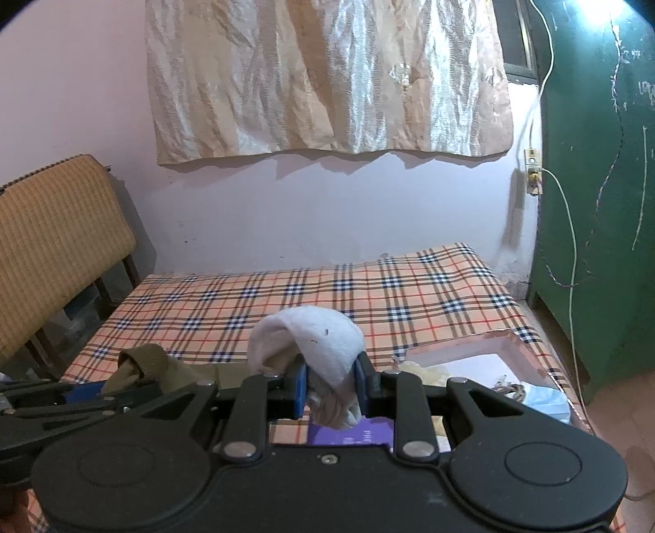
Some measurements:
1. From where this photo was taken, how far away is pixel 393,203 (inches)?
It's about 40.6 in away.
2. Tell me how far into the scene pixel 221,88 sits, measured from the camera. (in inches)
Roughly 32.8 in.
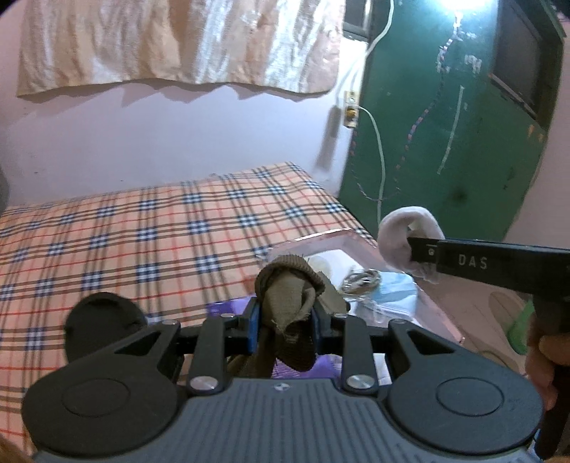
3. From where this photo was taken, how far away is pixel 113,335 (inches)?
It's about 6.4 in away.
4. Tell me how far into the scene pixel 239,450 sits, measured from the camera. (in inches)
Roughly 1.5 in.
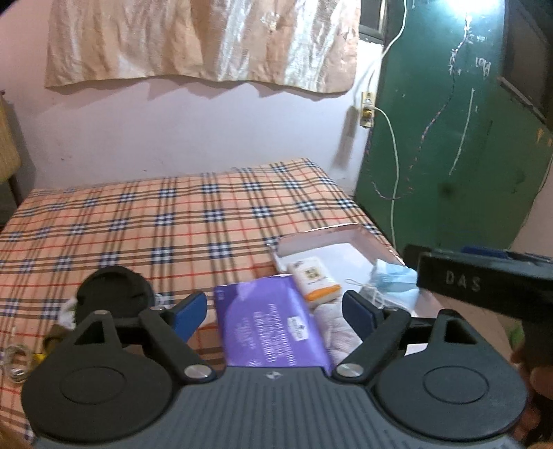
5. From where this photo was taken, how far away is pixel 206,45 (inches)?
It's about 28.5 in away.
6. Tell me how far into the scene pixel 371,126 sits, measured from the camera. (in inches)
Roughly 41.8 in.
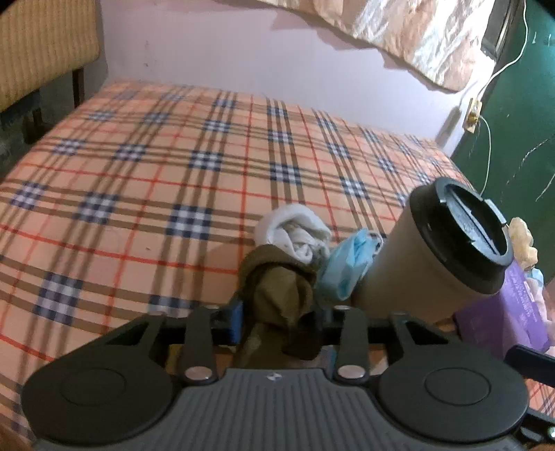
7. From where this photo was taken, how far away is pixel 308,282 (inches)?
It's about 5.7 in away.
8. Tell me how far into the scene pixel 258,59 sits, measured from the camera. (in inches)
Roughly 30.6 in.
